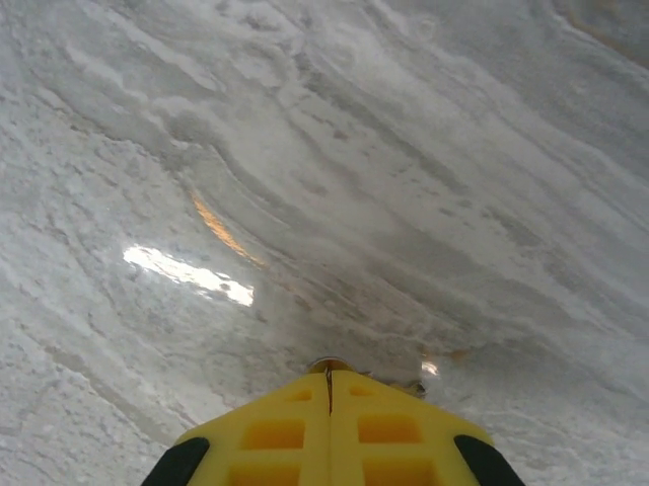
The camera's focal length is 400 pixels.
1. Let me know the depth of the spot at pixel (510, 307). (in cm)
9.0 centimetres
2. how far away is the spot at pixel (241, 357) from the marble bench at (335, 152)
(in cm)
5.5 centimetres
3. Checking: how far is the spot at pixel (241, 357) from my camera right now, in cm?
9.9 centimetres
4. Depth estimate for the marble bench at (335, 152), please. (in cm)
8.4 centimetres
5. Checking: how far is the spot at pixel (370, 209) from my camera right now, in cm?
8.6 centimetres
6. How distant is the spot at pixel (550, 124) from the spot at pixel (593, 82), in cm?
1.1 centimetres
